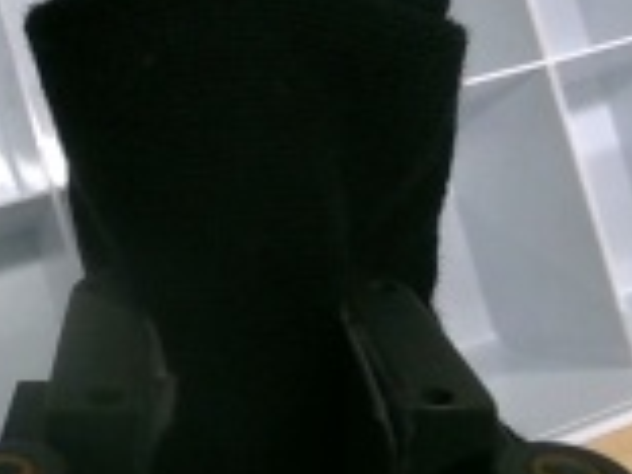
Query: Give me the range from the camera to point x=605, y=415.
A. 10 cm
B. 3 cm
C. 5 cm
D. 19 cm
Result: D
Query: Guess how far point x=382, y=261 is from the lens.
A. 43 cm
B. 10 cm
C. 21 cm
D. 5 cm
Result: B
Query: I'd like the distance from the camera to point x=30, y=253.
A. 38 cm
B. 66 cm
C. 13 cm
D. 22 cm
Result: D
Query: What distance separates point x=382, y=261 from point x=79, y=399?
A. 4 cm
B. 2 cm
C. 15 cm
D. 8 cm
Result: A
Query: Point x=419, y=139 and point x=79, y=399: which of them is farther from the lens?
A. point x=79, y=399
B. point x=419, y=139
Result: B
